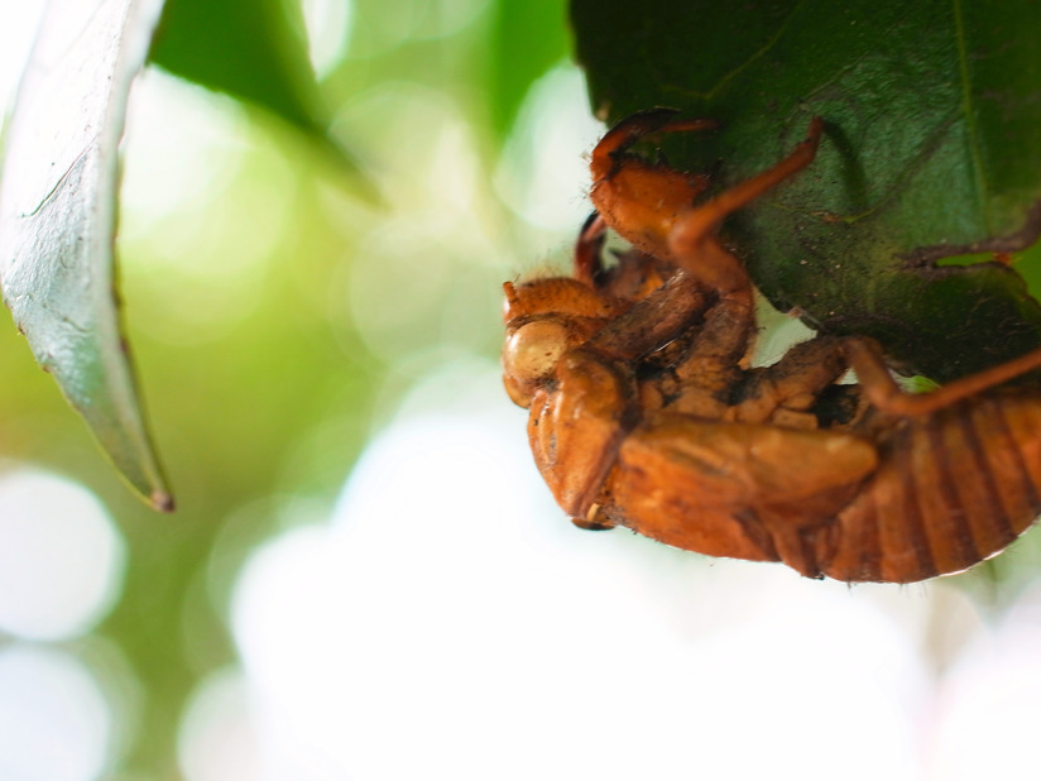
Q: distance between the empty insect exoskeleton seen at (x=767, y=426) and point (x=843, y=357)?
Answer: 5 mm.
For this image, determine the depth of the empty insect exoskeleton seen at (x=767, y=426).
Answer: 58 mm.
how far away is point (x=891, y=508) from the camera in this shot
Answer: 56 mm.
Between point (x=907, y=8) and point (x=854, y=498), what's the distance?
Answer: 22 mm.
So how far away from us is point (x=854, y=498) in this picture?
Answer: 57 mm.
Looking at this photo, what's the depth of point (x=907, y=8)?
Answer: 50 mm.
